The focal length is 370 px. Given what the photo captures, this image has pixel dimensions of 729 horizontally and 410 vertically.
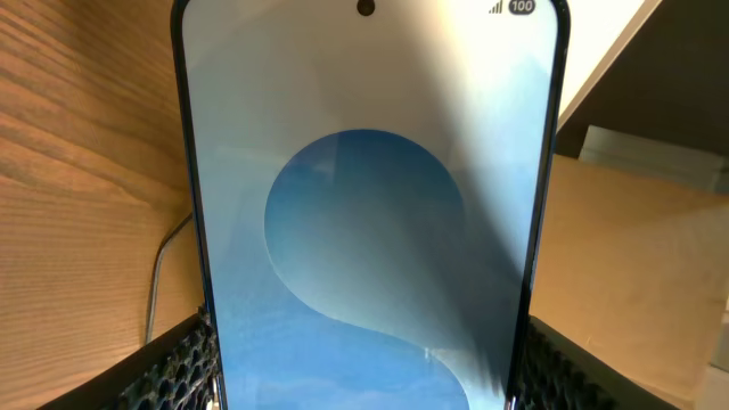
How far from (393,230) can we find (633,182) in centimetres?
89.2

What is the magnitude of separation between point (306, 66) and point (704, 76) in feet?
2.363

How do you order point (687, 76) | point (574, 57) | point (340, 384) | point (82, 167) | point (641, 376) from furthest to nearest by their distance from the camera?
point (641, 376) → point (687, 76) → point (574, 57) → point (82, 167) → point (340, 384)

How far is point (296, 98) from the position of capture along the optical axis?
72 mm

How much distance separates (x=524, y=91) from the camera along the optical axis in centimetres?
7.1

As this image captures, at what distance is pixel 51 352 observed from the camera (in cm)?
28.4

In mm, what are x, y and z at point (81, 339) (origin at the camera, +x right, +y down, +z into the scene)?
(-238, 112, 305)

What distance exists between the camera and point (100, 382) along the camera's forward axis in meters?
0.061

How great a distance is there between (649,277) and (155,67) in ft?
2.943

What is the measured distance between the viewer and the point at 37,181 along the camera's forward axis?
0.236m

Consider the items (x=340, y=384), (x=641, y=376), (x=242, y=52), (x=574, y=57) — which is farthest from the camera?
(x=641, y=376)

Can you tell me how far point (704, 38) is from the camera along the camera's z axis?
0.475 meters

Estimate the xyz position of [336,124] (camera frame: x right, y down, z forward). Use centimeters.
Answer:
(-0.6, -1.6, 7.4)

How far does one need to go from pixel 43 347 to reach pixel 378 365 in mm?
317

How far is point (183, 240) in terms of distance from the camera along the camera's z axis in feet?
1.257

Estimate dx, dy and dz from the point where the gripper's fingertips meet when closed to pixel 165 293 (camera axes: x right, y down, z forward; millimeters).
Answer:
(-208, 58, 287)

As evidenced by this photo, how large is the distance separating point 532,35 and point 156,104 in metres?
0.314

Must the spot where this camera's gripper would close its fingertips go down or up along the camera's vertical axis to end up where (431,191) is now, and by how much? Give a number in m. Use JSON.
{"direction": "up", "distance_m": 0.037}

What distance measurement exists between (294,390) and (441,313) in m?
0.042

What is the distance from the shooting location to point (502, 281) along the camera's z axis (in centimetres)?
8.2

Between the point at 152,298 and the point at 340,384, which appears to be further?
the point at 152,298

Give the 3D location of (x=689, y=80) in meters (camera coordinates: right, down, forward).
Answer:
(0.496, -0.193, 0.563)

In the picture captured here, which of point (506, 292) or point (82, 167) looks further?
point (82, 167)

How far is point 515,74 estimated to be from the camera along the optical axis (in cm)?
7.0

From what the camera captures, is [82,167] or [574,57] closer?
[82,167]

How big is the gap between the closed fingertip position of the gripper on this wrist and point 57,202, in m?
0.266

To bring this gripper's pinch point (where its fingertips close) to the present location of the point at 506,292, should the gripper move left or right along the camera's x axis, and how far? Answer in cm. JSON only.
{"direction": "right", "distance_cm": 3.2}
